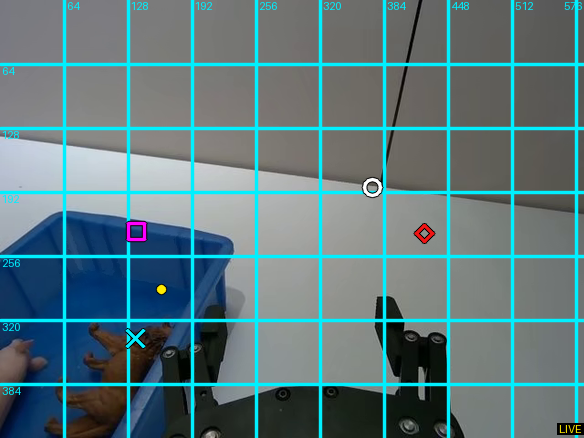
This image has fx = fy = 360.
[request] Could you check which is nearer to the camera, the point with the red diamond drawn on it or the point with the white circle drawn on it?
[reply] the point with the red diamond drawn on it
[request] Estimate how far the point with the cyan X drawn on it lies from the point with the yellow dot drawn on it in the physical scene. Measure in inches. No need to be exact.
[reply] 3 inches
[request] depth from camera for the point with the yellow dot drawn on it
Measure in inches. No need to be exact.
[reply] 14 inches
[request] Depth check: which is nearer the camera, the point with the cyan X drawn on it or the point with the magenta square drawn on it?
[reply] the point with the cyan X drawn on it
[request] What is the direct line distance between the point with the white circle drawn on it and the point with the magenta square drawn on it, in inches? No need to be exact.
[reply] 14 inches
